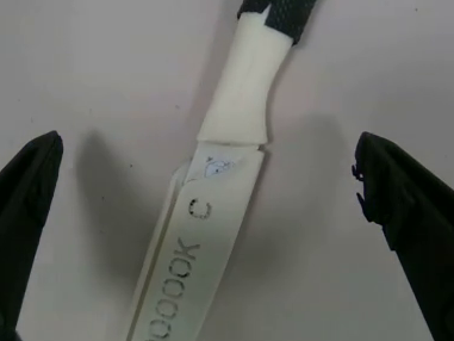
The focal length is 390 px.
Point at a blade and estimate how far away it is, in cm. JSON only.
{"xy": [206, 205], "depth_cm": 12.6}
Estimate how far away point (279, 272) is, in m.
0.130
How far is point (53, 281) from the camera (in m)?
0.134
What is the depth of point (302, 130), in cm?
13.0
